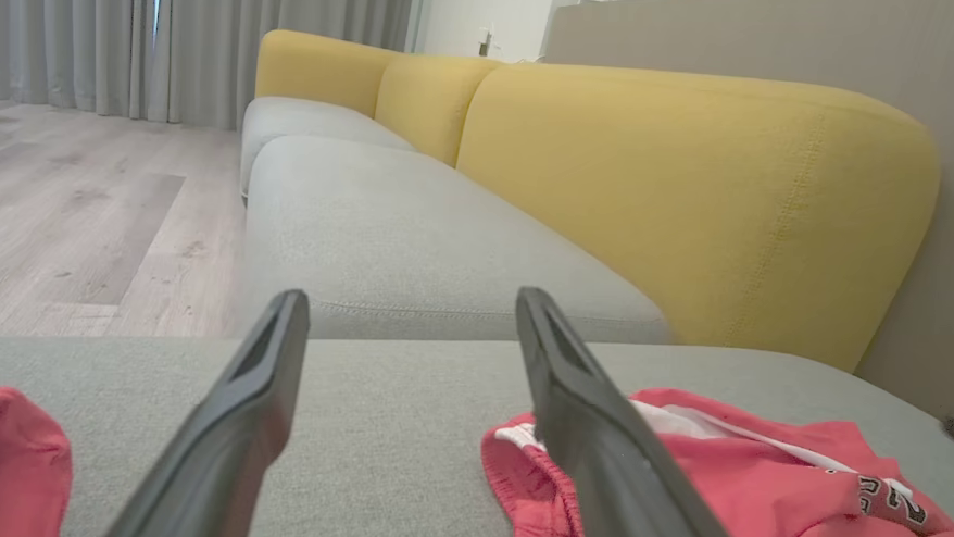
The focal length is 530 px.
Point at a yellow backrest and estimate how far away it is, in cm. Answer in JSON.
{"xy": [743, 188], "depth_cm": 71.7}
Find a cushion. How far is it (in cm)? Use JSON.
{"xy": [411, 253], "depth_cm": 69.7}
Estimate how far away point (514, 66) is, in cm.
148.6
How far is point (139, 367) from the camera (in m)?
0.342
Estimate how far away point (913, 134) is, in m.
0.686
